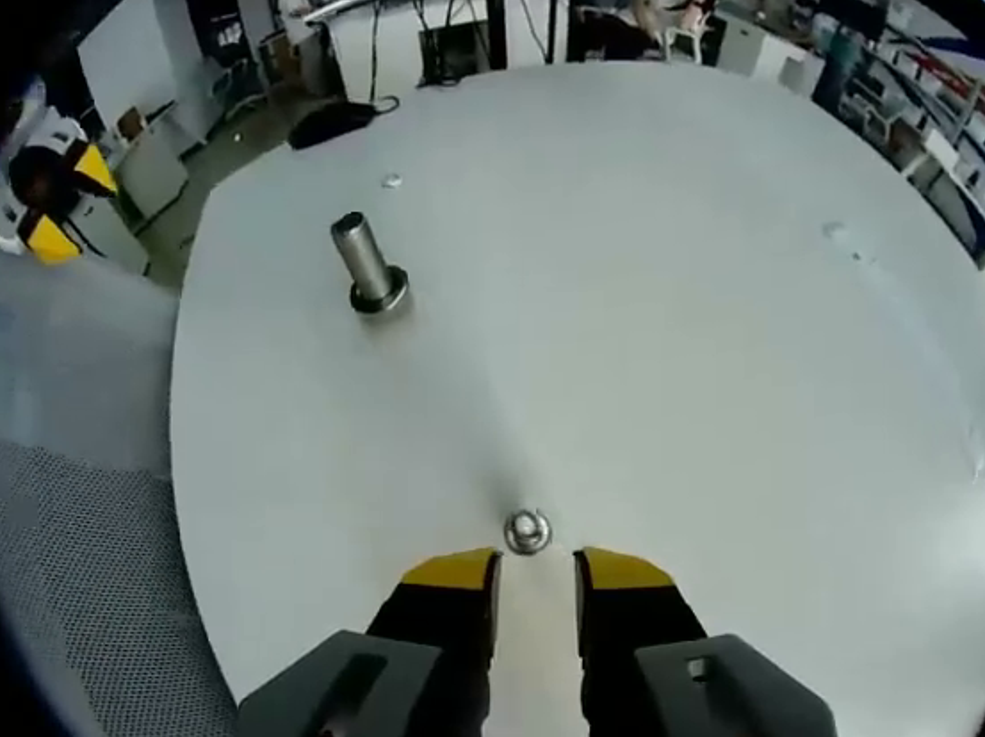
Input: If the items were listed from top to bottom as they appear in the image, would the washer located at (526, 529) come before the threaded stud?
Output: no
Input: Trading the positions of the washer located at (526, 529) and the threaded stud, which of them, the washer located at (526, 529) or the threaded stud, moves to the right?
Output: the threaded stud
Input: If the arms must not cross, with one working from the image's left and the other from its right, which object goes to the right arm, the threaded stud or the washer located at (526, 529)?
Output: the washer
